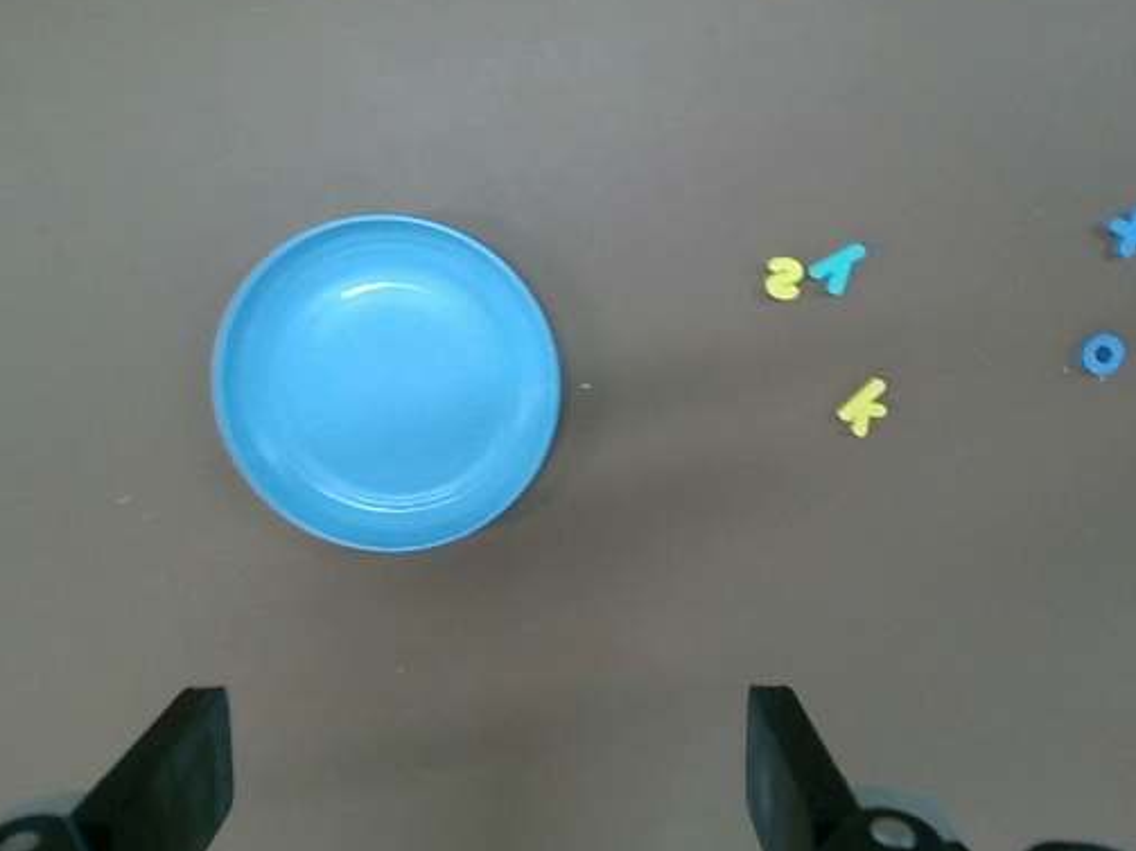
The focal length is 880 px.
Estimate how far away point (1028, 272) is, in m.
0.523
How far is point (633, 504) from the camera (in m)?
0.542
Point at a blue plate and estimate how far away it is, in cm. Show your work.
Location: (387, 364)
Edge pixels: (213, 383), (558, 383)
Span in pixels = 558 - 213 = 345 px
Physical span: about 19.9 cm
Distance from the camera = focal length * physical span / span in pixels = 880 * 19.9 / 345 = 50.8 cm
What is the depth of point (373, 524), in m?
0.527
